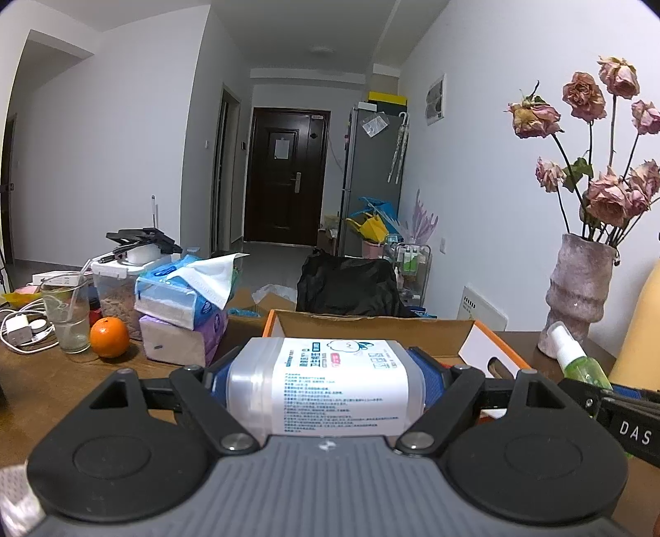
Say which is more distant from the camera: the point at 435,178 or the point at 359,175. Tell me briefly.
The point at 359,175.

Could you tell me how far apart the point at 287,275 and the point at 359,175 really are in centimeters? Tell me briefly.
128 centimetres

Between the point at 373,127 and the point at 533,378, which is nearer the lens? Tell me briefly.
Should be the point at 533,378.

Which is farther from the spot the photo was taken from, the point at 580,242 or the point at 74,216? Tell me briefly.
I think the point at 74,216.

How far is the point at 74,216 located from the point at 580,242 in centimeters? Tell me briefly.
My estimate is 360 centimetres.

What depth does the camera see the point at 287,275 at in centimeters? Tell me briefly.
Its depth is about 330 centimetres.

